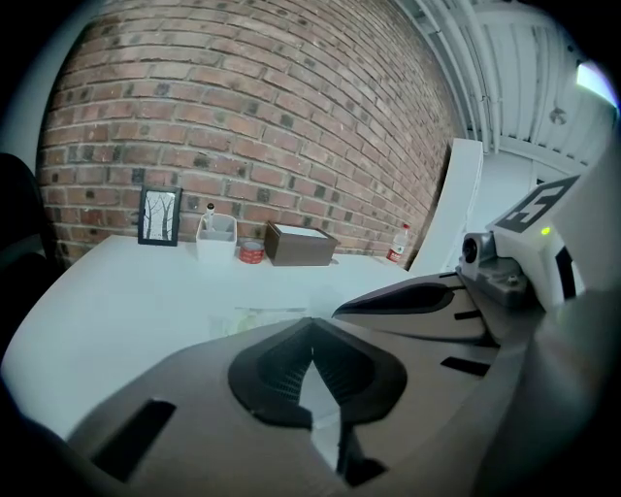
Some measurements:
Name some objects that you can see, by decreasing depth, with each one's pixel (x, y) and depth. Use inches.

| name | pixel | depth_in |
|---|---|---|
| plastic bottle with red label | [401, 239] | 24.9 |
| brown tissue box | [283, 248] | 14.8 |
| white plastic container | [217, 246] | 11.5 |

